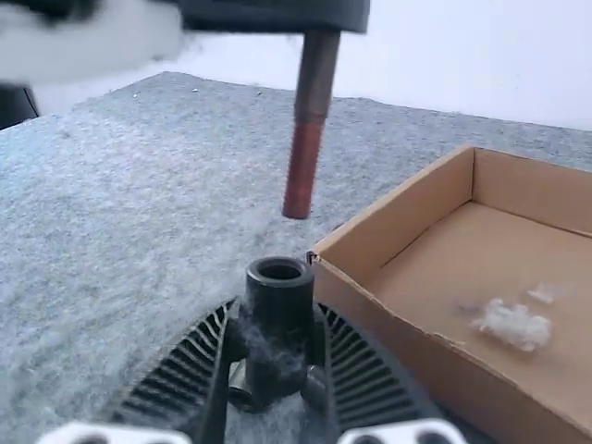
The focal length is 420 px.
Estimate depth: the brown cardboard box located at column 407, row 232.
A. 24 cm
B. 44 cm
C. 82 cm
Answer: A
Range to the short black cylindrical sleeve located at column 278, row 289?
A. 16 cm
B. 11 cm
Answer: B
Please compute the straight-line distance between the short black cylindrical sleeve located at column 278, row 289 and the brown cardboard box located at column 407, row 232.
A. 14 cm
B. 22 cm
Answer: A
